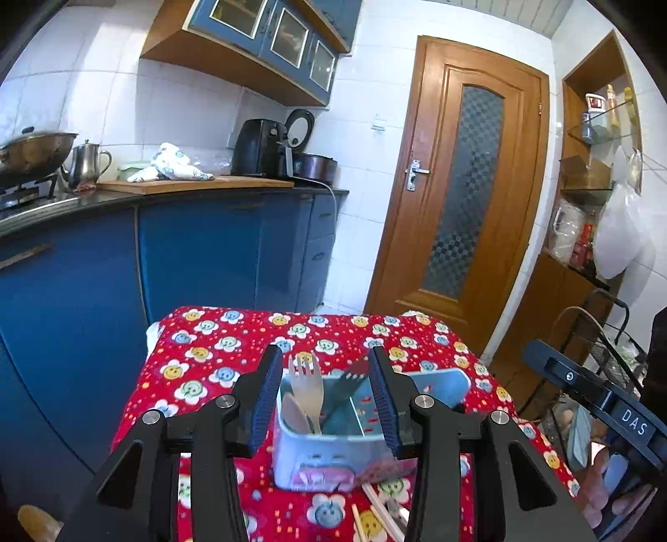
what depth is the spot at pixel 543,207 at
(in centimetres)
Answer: 103.3 centimetres
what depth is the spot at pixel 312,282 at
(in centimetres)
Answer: 149.7 centimetres
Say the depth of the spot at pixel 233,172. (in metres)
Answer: 1.051 metres
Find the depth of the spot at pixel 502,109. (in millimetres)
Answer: 938 millimetres
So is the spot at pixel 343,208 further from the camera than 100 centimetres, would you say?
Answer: Yes
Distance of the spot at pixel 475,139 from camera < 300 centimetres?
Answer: Yes
